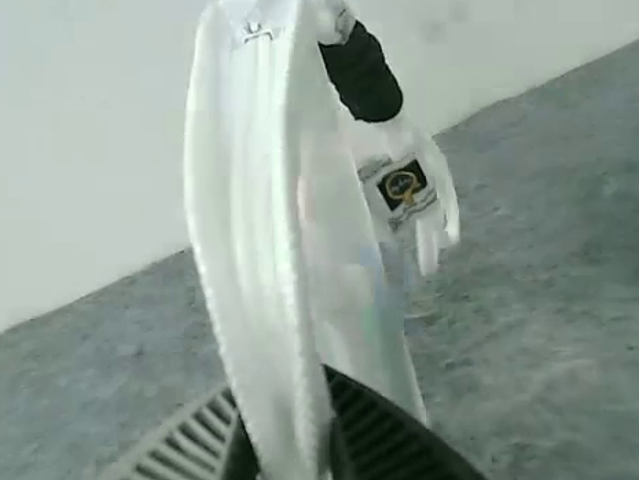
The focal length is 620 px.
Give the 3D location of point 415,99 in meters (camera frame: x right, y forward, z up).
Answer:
(0.077, 0.498, 0.111)

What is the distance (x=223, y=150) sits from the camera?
0.12 m

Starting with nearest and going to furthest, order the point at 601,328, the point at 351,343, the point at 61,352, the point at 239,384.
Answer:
the point at 239,384 → the point at 351,343 → the point at 601,328 → the point at 61,352

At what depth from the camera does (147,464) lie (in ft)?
0.31

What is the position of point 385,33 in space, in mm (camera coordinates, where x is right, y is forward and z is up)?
(49, 467, 152)

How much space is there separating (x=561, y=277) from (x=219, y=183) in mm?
240

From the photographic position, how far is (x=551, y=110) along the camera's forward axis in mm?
432

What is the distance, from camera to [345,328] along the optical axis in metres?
0.15

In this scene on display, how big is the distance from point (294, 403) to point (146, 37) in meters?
0.36

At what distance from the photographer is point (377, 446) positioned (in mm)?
99

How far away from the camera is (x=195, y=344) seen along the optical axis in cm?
36.4

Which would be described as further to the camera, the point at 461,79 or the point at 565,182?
the point at 461,79

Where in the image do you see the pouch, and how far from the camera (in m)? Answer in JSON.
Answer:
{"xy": [257, 209], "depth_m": 0.118}

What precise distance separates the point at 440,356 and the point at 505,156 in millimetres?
171

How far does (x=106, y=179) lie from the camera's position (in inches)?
17.97

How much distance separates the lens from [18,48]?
398 millimetres

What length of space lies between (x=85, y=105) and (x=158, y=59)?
0.06m
